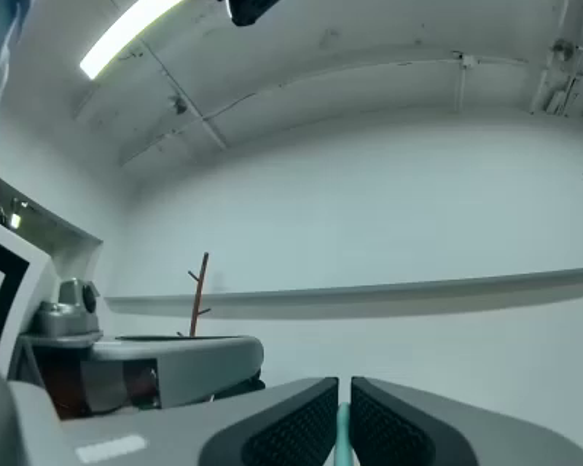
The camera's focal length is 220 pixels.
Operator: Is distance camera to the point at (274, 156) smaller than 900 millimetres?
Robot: no
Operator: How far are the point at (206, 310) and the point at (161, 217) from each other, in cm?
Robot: Straight line: 159.0 centimetres.
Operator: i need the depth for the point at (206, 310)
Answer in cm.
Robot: It's roughly 134.9 centimetres from the lens.
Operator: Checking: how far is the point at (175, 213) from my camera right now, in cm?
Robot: That's 233.2 centimetres.
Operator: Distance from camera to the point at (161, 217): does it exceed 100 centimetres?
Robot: yes
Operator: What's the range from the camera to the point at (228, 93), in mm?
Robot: That's 2078 millimetres.
